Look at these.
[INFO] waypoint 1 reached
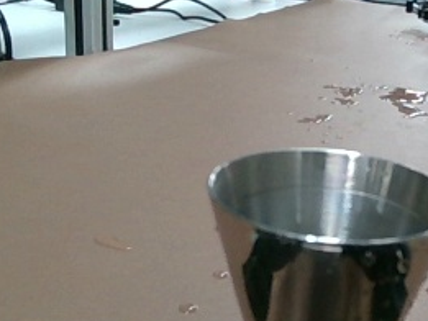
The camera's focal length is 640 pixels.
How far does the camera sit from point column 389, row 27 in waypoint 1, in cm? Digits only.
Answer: 128.9
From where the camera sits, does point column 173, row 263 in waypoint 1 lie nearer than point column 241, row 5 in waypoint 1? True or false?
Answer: True.
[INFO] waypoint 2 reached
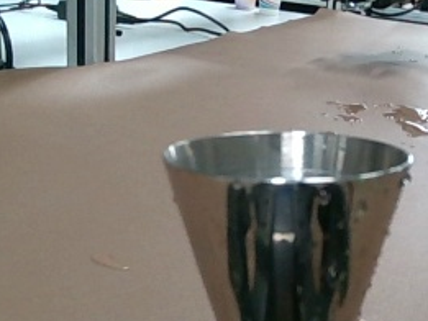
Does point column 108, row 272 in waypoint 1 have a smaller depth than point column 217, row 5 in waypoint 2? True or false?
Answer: True.
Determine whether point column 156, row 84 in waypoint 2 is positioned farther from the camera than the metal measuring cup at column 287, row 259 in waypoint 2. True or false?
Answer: True.
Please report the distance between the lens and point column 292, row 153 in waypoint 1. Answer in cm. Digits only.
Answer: 13.6
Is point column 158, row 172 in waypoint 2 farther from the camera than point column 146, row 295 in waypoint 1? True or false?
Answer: True.
